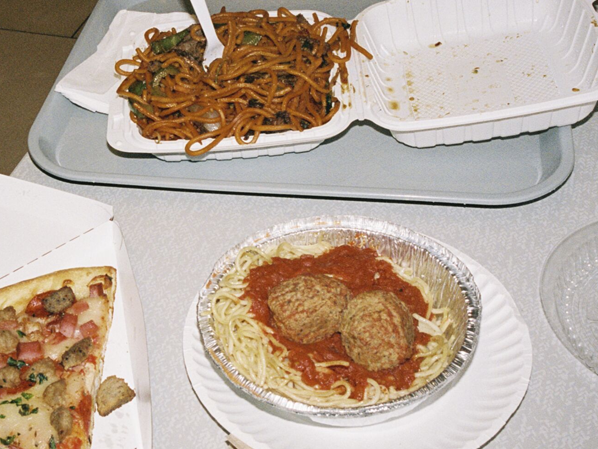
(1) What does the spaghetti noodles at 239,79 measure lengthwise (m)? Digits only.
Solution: 0.199
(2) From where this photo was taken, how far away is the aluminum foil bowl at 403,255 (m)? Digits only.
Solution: 0.738
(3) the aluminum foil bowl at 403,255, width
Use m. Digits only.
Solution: 0.175
